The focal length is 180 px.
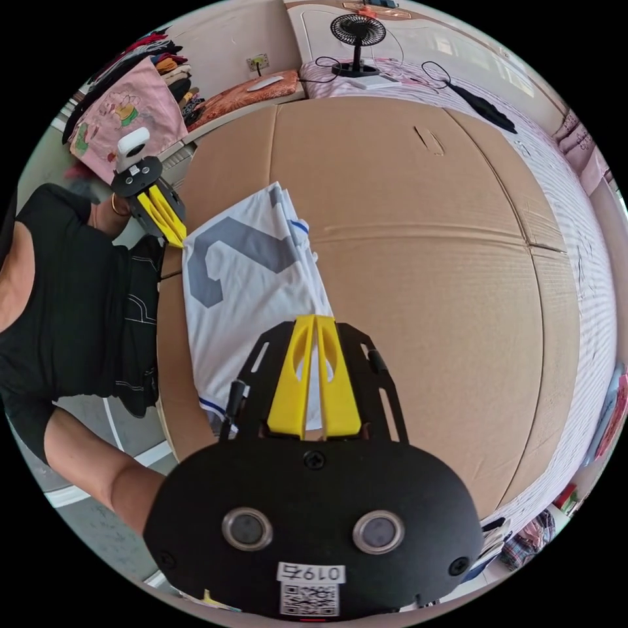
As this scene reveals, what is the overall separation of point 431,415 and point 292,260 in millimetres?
308

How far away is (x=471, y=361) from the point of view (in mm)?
227

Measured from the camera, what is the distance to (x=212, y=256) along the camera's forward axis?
0.927 ft

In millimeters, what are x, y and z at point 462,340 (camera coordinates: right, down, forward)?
(230, 33, 232)

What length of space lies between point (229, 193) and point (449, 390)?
0.55 metres

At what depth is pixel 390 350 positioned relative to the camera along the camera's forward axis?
9.75 inches

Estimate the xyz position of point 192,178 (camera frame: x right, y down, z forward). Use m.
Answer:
(-0.333, -0.385, 0.346)

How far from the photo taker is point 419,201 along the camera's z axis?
0.26m

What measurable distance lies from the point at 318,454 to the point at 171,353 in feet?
1.31

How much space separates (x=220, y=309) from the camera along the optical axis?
0.886 feet

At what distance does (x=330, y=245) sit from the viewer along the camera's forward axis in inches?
10.69

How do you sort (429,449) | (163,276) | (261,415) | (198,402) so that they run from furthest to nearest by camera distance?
(163,276)
(198,402)
(429,449)
(261,415)

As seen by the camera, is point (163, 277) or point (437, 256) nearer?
point (437, 256)

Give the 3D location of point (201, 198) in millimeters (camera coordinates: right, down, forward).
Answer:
(-264, -282, 328)

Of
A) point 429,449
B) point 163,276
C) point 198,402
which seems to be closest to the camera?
point 429,449

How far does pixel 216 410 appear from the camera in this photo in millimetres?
234

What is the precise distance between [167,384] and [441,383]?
1.716 feet

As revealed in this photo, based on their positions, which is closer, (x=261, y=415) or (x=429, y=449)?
(x=261, y=415)

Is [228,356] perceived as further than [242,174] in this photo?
No

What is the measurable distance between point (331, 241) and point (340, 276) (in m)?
0.06

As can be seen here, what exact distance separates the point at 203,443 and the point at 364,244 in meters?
0.48

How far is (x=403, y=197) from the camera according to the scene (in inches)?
10.32

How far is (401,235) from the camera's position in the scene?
10.15 inches
